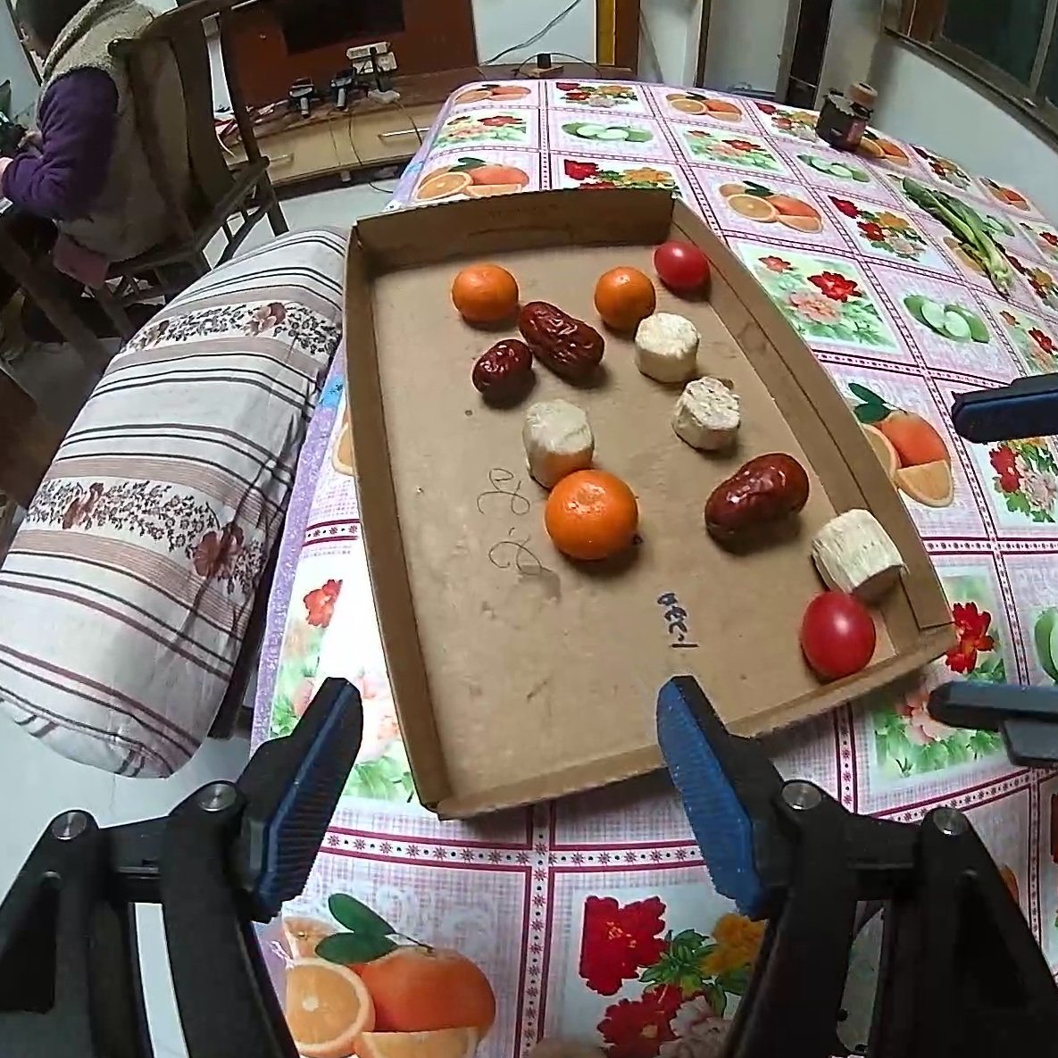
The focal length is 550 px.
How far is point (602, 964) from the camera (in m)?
0.15
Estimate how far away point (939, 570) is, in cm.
21.0
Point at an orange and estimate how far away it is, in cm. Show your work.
Pixel: (592, 516)
Endpoints: (545, 515), (637, 515)
Apparent size = 637 - 545 = 92 px
Physical size ~ 3.4 cm
Depth = focal length * physical size / apparent size = 550 * 3.4 / 92 = 20.3 cm
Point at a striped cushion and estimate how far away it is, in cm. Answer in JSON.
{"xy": [121, 604], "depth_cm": 38.8}
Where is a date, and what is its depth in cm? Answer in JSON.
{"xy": [562, 343], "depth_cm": 23.8}
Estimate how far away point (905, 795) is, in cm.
16.8
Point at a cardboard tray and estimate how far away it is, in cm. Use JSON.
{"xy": [528, 665], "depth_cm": 19.6}
